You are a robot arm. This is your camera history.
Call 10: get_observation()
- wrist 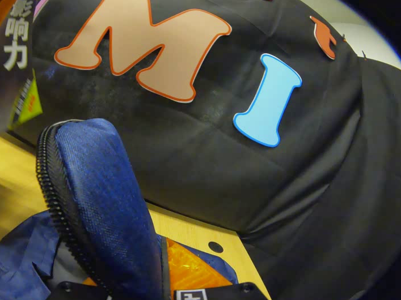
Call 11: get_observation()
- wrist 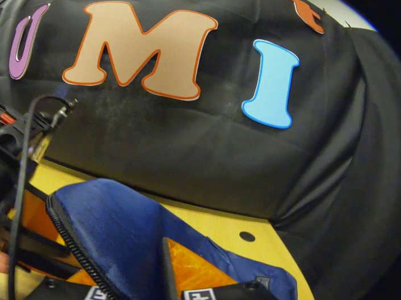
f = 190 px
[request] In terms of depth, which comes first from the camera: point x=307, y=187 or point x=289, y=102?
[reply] point x=289, y=102
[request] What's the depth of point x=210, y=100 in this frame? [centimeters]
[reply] 45.2
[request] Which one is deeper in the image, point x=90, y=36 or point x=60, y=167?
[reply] point x=60, y=167
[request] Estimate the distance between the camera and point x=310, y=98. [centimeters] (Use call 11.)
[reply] 48.9
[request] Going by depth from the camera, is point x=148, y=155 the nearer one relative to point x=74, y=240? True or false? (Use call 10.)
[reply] false
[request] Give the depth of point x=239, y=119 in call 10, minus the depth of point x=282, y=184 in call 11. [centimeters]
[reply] -8.7
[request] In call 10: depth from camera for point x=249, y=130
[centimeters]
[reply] 47.6
